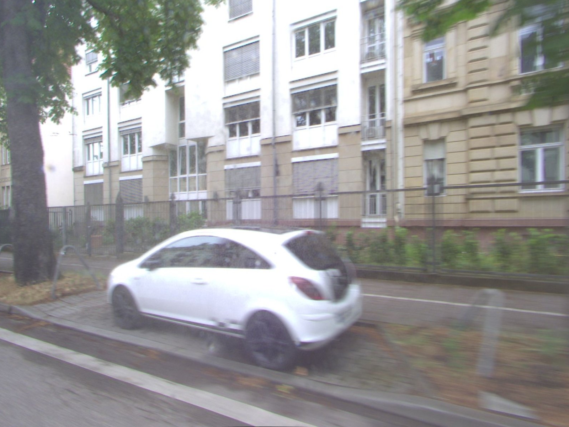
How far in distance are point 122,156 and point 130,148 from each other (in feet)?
2.62

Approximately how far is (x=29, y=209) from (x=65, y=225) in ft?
26.0

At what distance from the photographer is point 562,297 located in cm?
620

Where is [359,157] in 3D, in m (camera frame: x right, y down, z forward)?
(2.97, -2.17, 14.24)

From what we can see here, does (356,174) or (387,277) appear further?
(356,174)

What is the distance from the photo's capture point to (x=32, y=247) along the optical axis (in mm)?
7030

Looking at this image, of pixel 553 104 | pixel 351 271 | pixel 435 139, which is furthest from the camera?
pixel 435 139

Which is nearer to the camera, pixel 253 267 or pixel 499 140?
pixel 253 267

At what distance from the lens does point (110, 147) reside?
21.5 metres

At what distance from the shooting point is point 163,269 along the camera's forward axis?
14.9ft

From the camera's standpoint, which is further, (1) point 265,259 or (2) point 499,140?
(2) point 499,140

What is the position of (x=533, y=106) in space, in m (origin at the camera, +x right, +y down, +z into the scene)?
(2.66, -1.10, 3.93)

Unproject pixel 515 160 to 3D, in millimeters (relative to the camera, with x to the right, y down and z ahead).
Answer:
(7382, -1618, 11699)

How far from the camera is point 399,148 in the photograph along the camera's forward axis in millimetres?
13542

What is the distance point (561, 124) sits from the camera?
446 inches

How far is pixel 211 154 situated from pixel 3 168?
23.3 metres

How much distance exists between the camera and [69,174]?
3041 cm

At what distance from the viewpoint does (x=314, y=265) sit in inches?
156

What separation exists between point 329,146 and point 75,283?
431 inches

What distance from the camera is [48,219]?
730cm

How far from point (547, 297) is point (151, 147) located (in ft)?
62.0

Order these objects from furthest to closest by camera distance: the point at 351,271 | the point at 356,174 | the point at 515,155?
the point at 356,174 > the point at 515,155 > the point at 351,271

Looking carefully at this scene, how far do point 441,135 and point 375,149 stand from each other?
2.31 metres
